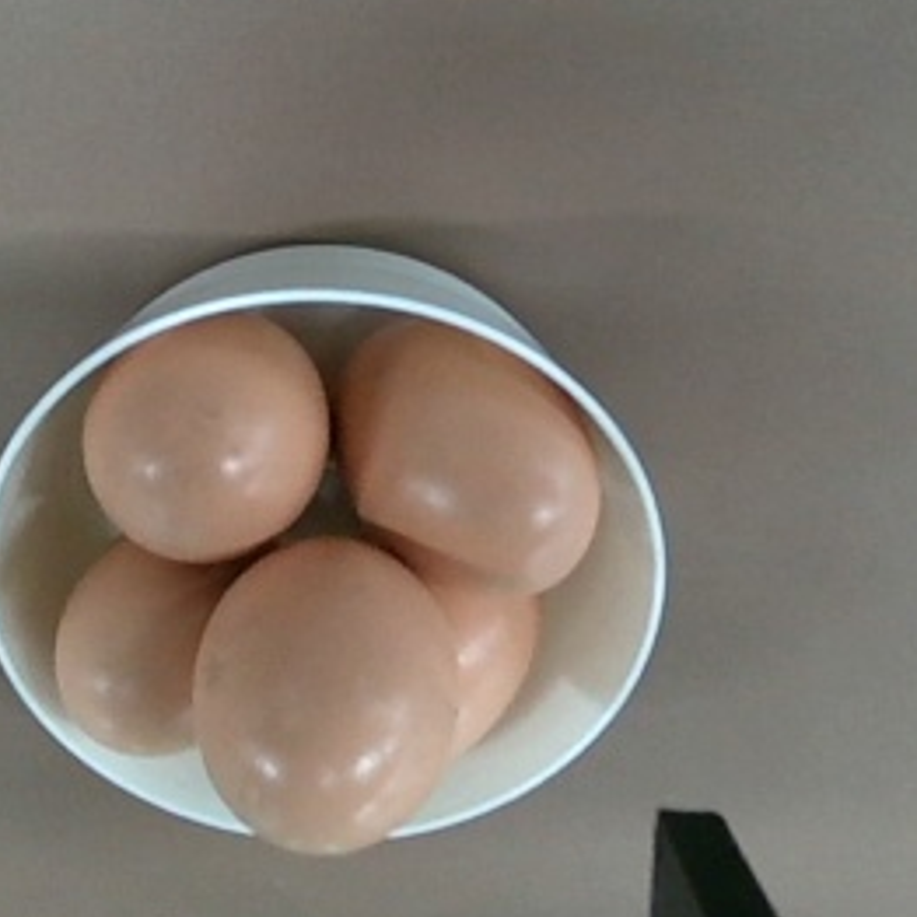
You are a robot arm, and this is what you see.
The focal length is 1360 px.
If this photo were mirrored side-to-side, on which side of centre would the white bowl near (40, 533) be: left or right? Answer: right
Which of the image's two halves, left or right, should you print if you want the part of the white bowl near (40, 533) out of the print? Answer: right
